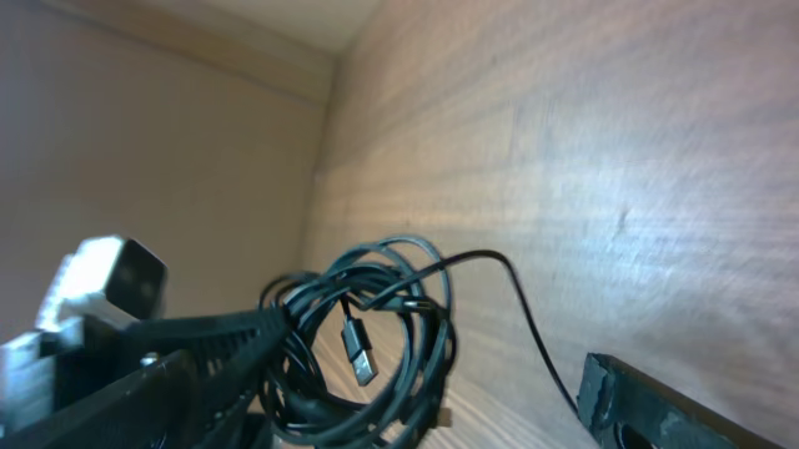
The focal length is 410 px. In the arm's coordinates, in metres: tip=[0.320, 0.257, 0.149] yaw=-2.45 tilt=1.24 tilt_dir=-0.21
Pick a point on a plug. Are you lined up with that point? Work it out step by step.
Plug: at (353, 334)
Spot straight below the gripper: (735, 384)
Error right in the picture ≈ -0.091 m
Error up in the picture ≈ 0.021 m
Picture right, in the arm's axes = (cos(yaw), sin(yaw)) = (cos(-2.45), sin(-2.45)) = (-0.770, -0.638)
Picture up, in the arm's axes = (-sin(yaw), cos(yaw)) = (0.638, -0.770)
Move = error right × picture right + error up × picture up = -0.091 × (-0.770, -0.638) + 0.021 × (0.638, -0.770) = (0.083, 0.042) m
Goal = tip + move = (0.320, 0.257) + (0.083, 0.042) = (0.403, 0.299) m
Distance to move = √(0.083² + 0.042²) = 0.093 m
Lined up (within 0.02 m)? 0.093 ≥ 0.02, so no
